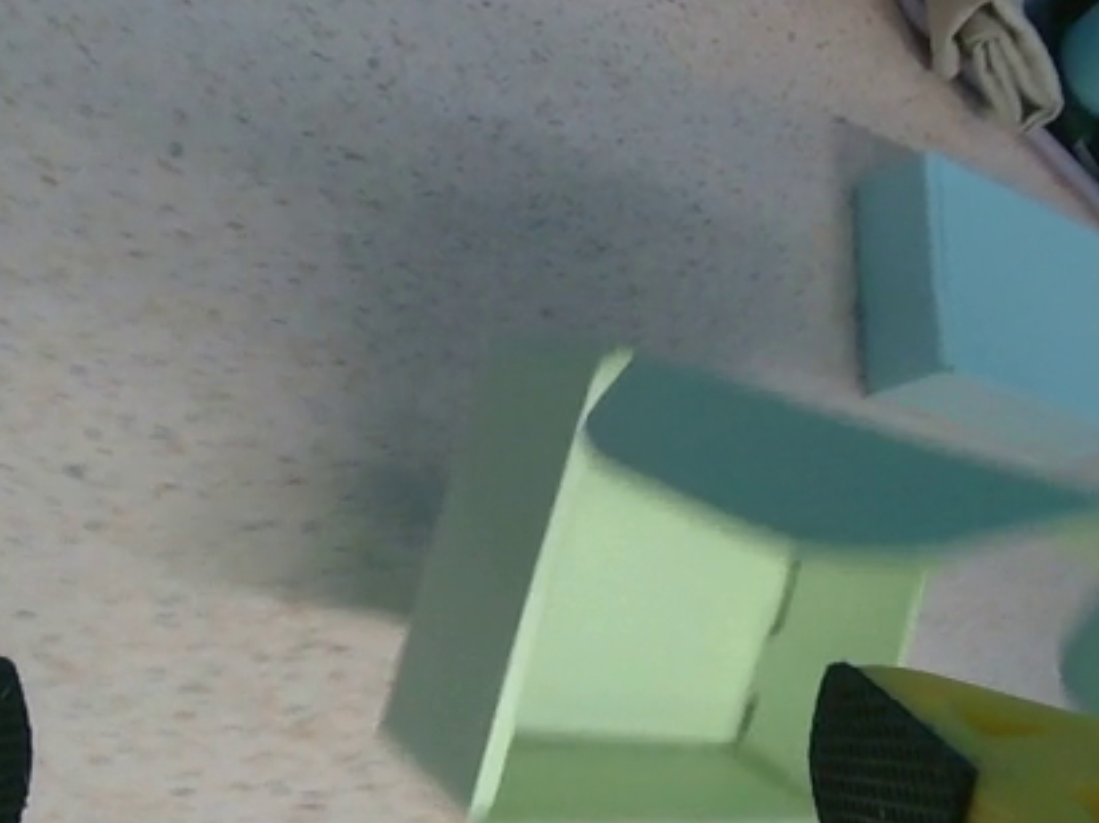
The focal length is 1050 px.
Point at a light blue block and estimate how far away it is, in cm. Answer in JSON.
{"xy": [998, 306], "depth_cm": 45.7}
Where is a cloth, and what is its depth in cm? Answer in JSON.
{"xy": [985, 41], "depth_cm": 50.2}
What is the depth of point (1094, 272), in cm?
50.3
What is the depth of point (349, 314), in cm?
34.6
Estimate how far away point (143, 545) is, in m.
0.296
